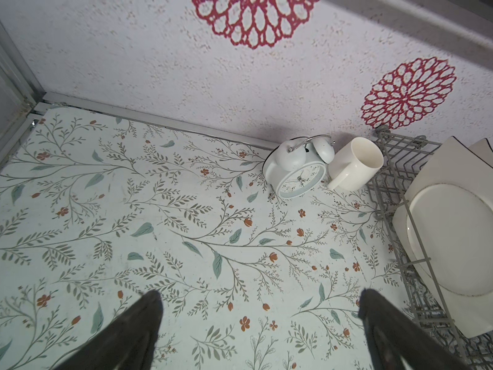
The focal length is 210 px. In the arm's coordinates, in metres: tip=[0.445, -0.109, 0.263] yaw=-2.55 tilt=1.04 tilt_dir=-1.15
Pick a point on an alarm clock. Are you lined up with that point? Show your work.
Alarm clock: at (295, 166)
Where the gripper would land if lowered vertically: (220, 313)
Gap right in the image ≈ 0.078 m
Gap up in the image ≈ 0.175 m
Image right, in the arm's axes = (cos(yaw), sin(yaw)) = (cos(-2.55), sin(-2.55)) = (-0.830, -0.558)
Image up, in the arm's axes = (-sin(yaw), cos(yaw)) = (0.558, -0.830)
Move = gap right * image right + gap up * image up = 0.078 * (-0.830, -0.558) + 0.175 * (0.558, -0.830) = (0.033, -0.189) m
Target = tip + move = (0.445, -0.109) + (0.033, -0.189) = (0.478, -0.298) m
Length of the move = sqrt(0.033^2 + (-0.189)^2) = 0.192 m
Lined up (within 0.02 m)? 0.192 >= 0.02, so no
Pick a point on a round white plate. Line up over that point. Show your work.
Round white plate: at (461, 233)
Where the gripper would land if lowered vertically: (220, 313)
Gap right in the image ≈ 0.343 m
Gap up in the image ≈ 0.097 m
Image right, in the arm's axes = (cos(yaw), sin(yaw)) = (cos(-2.55), sin(-2.55)) = (-0.830, -0.558)
Image up, in the arm's axes = (-sin(yaw), cos(yaw)) = (0.558, -0.830)
Move = gap right * image right + gap up * image up = 0.343 * (-0.830, -0.558) + 0.097 * (0.558, -0.830) = (-0.231, -0.272) m
Target = tip + move = (0.445, -0.109) + (-0.231, -0.272) = (0.214, -0.381) m
Length of the move = sqrt((-0.231)^2 + (-0.272)^2) = 0.357 m
Lined up already (within 0.02 m)? 0.357 >= 0.02, so no
